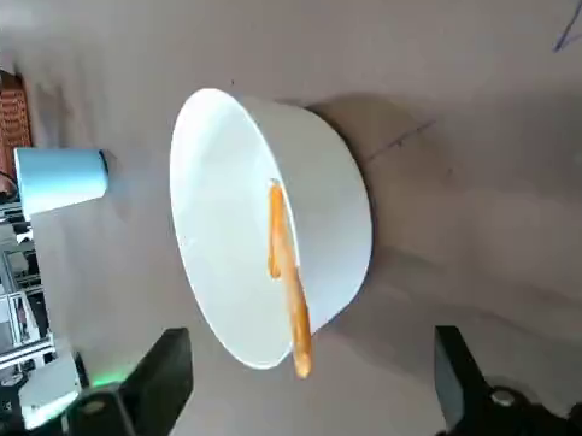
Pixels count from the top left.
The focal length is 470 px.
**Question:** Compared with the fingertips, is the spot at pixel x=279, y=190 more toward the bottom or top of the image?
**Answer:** top

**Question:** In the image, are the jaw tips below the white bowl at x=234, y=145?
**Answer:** yes

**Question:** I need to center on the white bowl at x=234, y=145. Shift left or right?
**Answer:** left

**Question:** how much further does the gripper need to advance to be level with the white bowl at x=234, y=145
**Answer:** 0.081 metres

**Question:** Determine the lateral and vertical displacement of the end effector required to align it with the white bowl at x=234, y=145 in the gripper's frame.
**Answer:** 0.044 metres left; 0.058 metres up

